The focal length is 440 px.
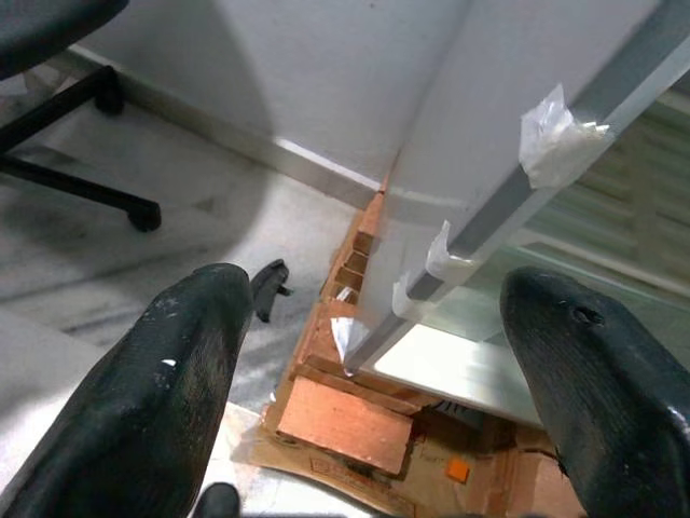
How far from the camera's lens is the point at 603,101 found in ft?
0.62

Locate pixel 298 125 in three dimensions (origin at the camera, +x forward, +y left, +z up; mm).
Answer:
(854, 99, 260)

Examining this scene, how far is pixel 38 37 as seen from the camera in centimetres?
44.4

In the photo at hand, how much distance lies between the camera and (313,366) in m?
0.65

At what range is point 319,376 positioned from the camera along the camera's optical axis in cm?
67.6

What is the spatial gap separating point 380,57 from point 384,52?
13mm

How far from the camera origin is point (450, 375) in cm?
57.3

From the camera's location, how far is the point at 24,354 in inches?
27.62

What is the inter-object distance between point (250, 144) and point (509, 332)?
895 millimetres

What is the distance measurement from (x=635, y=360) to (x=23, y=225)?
3.306 ft

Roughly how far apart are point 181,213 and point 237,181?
0.13 metres

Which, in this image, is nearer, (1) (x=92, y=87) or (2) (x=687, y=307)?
(2) (x=687, y=307)

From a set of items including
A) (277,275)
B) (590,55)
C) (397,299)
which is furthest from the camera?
(277,275)

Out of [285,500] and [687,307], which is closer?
[687,307]

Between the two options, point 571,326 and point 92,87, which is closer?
point 571,326

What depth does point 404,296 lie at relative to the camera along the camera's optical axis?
372mm

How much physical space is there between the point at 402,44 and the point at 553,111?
533 millimetres

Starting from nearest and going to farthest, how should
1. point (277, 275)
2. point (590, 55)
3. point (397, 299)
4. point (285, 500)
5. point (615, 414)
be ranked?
1. point (615, 414)
2. point (590, 55)
3. point (397, 299)
4. point (285, 500)
5. point (277, 275)

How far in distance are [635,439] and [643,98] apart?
0.596 ft

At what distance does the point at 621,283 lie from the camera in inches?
16.24

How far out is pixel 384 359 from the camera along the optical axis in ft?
1.85

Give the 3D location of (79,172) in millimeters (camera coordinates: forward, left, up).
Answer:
(861, 539, 172)

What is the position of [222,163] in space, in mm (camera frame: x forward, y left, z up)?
(931, 270, 203)
